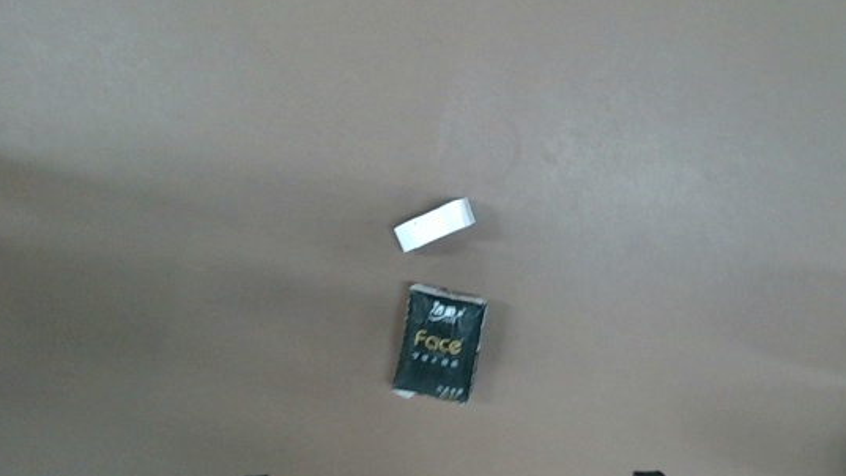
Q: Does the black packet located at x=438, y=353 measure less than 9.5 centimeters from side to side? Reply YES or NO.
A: YES
